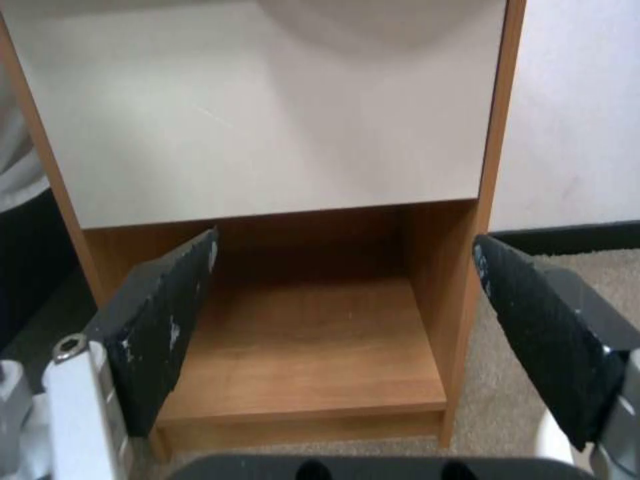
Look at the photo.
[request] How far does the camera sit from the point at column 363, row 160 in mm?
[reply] 267 mm
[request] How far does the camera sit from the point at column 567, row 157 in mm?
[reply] 594 mm
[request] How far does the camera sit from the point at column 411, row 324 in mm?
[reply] 474 mm
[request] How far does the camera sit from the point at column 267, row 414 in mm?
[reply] 397 mm
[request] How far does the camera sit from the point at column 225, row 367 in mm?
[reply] 446 mm
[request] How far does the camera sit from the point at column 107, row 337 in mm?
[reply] 79 mm
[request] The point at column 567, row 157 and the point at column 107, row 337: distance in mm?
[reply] 739 mm
